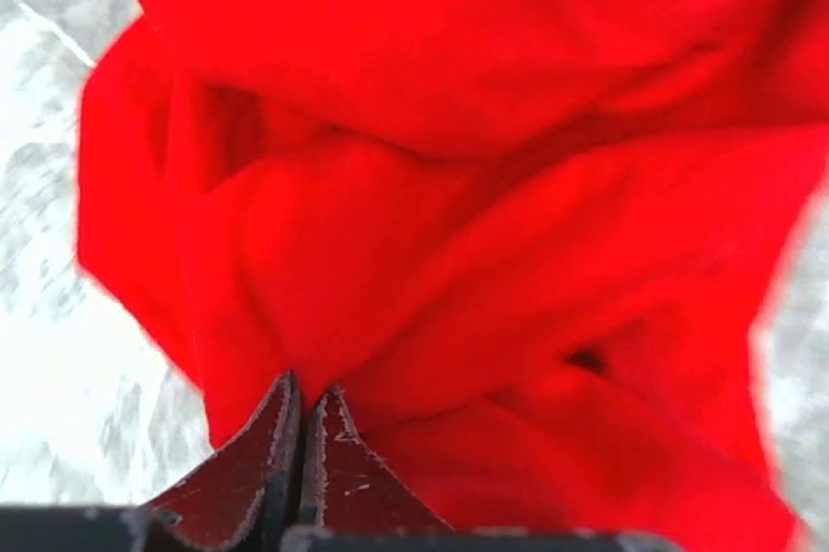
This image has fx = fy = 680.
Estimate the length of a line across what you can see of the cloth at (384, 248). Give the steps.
Real size: about 20.6 cm
Opposite edges: (78, 207), (765, 300)
Size in pixels = sqrt((765 - 78)^2 + (300 - 207)^2) = 693 px
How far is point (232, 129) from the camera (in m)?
0.188
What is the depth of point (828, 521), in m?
0.241
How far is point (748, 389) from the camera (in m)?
0.211
